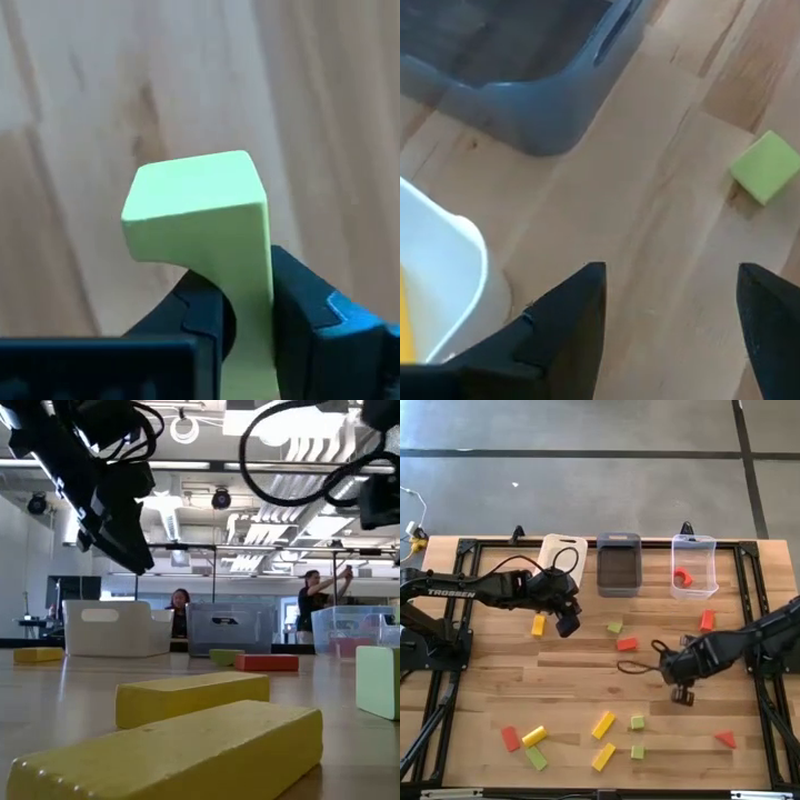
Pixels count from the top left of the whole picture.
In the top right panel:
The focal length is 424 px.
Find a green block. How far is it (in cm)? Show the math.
Pixel: (765, 165)
Opposite edges: (748, 148), (784, 184)
Size in the image = √((784 - 748)² + (184 - 148)²) = 51 px
Actual size ≈ 2.8 cm
Distance from the camera = focal length · actual size / size in the image = 424 · 2.8 / 51 = 23.3 cm
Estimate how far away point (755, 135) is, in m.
0.261
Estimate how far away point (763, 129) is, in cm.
26.2
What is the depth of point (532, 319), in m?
0.073
